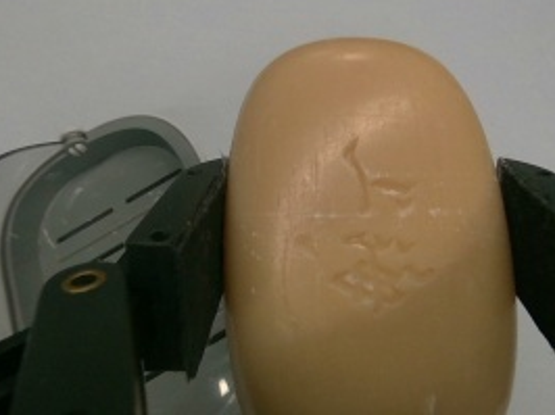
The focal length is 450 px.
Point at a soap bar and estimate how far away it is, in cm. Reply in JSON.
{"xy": [372, 288], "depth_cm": 7.4}
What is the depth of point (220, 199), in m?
0.084
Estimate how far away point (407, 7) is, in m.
0.299
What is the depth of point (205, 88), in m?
0.255
